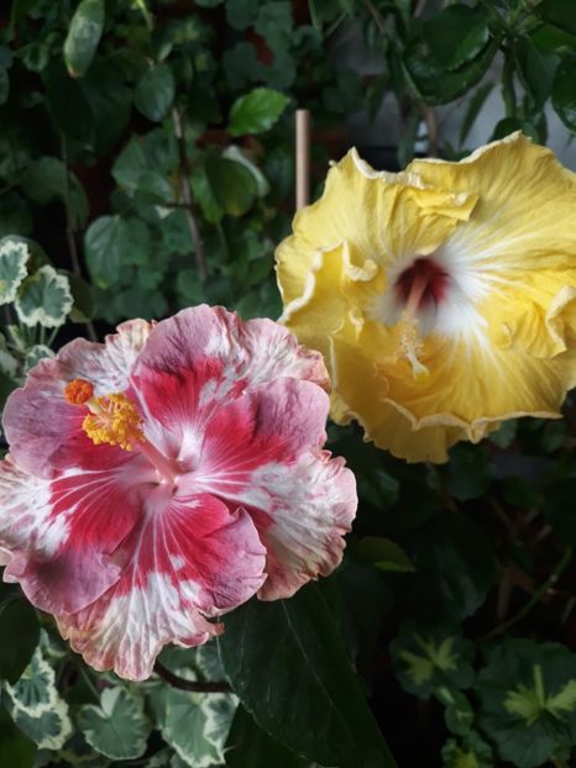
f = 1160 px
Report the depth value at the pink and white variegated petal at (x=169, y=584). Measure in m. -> 0.468
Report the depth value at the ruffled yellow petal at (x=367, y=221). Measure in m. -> 0.512
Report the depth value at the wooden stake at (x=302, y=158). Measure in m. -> 0.587
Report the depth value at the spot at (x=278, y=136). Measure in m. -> 0.874
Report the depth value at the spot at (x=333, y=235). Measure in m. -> 0.521
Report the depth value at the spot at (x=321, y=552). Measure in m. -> 0.469
